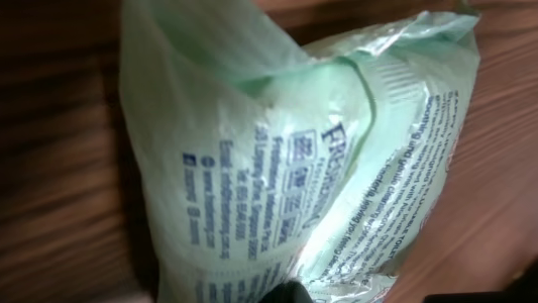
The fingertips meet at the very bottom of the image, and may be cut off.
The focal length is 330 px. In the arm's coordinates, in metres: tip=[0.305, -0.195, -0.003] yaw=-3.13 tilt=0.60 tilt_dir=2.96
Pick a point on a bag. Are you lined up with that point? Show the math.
Bag: at (294, 139)
Going straight down, the gripper lands at: (256, 272)
Gap right in the image: about -0.005 m (as if seen from straight overhead; perspective puts the point's pixel right of the landing spot)
Gap up in the image: about 0.056 m
Image right, in the arm's axes = (cos(yaw), sin(yaw)) = (cos(-3.13), sin(-3.13)) = (-1.000, -0.012)
Image up, in the arm's axes = (-sin(yaw), cos(yaw)) = (0.012, -1.000)
Move = gap right * image right + gap up * image up = -0.005 * (-1.000, -0.012) + 0.056 * (0.012, -1.000) = (0.006, -0.056) m
Goal = tip + move = (0.305, -0.195) + (0.006, -0.056) = (0.311, -0.251) m
Length of the move = sqrt(0.006^2 + (-0.056)^2) = 0.056 m
Lined up (within 0.02 m)? 0.056 >= 0.02, so no
